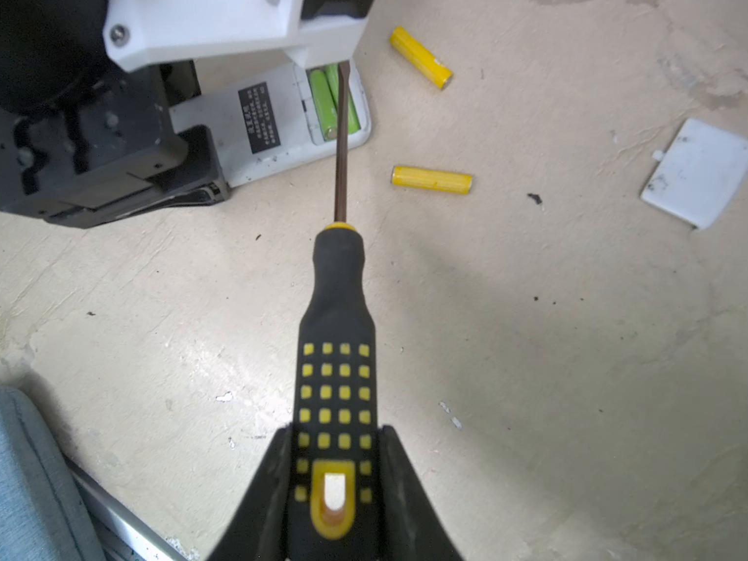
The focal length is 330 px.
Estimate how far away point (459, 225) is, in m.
0.187
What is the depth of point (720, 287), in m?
0.168
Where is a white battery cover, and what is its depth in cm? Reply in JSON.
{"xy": [698, 171], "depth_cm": 17.1}
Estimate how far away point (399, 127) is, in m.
0.197
